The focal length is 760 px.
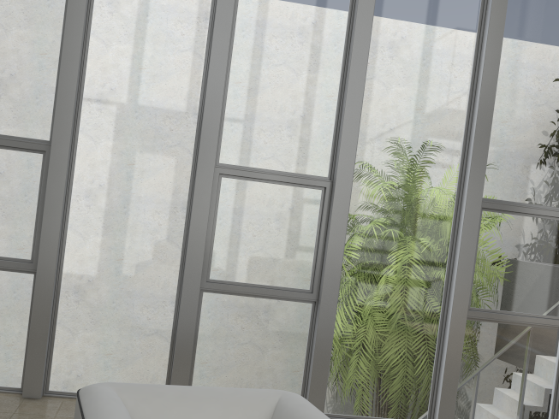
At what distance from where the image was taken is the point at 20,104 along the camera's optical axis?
482 centimetres

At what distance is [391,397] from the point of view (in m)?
5.21

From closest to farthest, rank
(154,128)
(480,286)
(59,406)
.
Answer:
1. (59,406)
2. (154,128)
3. (480,286)

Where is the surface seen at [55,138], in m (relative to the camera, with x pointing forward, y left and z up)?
(4.75, 1.40, 0.45)

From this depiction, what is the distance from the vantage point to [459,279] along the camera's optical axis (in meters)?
5.15

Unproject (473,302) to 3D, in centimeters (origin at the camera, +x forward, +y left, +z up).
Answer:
(529, -136, -65)

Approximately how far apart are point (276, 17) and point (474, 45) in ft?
4.54

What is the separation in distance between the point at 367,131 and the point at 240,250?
1.18 metres

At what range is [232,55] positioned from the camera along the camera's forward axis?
5018 mm

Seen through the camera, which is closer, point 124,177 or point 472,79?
point 124,177

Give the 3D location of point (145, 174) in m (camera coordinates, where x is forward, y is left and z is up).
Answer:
(4.95, 0.87, 0.22)

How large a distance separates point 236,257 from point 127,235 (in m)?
0.73

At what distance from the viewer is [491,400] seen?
5322mm

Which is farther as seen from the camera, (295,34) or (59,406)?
(295,34)

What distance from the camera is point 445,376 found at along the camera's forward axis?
515 centimetres

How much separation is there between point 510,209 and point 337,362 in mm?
1603

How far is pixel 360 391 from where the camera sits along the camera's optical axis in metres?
5.18

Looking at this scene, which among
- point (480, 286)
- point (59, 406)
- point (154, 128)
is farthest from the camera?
point (480, 286)

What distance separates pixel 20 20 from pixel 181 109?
3.74 feet

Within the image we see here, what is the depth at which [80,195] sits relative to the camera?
4.89 metres

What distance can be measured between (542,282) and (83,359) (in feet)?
10.5

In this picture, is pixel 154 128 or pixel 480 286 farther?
pixel 480 286

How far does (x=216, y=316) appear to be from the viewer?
5026mm
